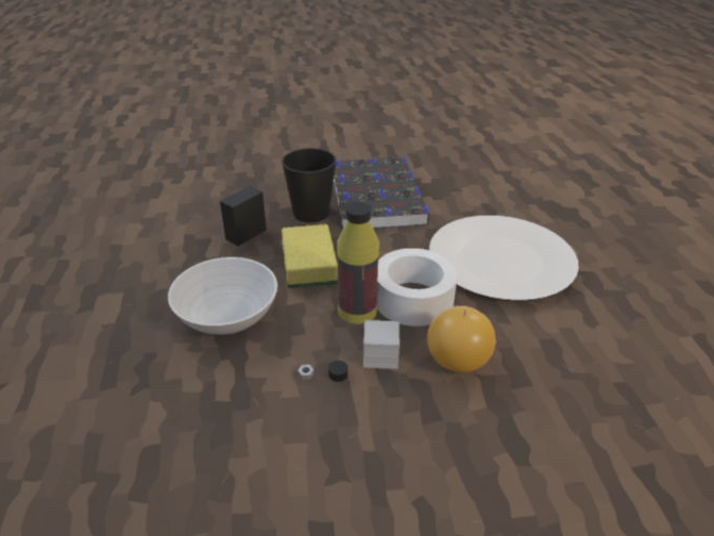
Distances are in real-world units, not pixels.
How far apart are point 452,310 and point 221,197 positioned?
1.743 ft

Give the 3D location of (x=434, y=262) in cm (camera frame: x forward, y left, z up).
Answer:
(81.9, -10.7, 0.8)

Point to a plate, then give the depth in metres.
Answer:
(506, 256), 0.903 metres

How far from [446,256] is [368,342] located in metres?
0.25

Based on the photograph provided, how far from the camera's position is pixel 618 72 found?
5.204ft

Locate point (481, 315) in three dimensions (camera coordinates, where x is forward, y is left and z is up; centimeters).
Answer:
(69.8, -14.7, -5.6)

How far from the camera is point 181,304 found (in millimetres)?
772

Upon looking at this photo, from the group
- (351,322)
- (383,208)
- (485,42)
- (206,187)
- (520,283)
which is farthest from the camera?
(485,42)

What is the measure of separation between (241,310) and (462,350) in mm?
307

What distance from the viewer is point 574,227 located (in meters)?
0.98

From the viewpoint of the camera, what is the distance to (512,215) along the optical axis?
100.7 centimetres

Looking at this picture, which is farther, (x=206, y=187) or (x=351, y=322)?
(x=206, y=187)

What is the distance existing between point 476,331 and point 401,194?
1.317ft

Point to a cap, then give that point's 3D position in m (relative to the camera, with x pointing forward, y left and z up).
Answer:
[338, 370], at (0.698, 0.022, -0.122)

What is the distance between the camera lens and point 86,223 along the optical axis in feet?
3.20

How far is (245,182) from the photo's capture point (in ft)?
3.60

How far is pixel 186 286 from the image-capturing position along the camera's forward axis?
794mm

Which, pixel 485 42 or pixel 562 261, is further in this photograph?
pixel 485 42

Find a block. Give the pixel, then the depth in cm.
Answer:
(380, 345), 69.4 cm

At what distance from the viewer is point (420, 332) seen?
0.77 metres
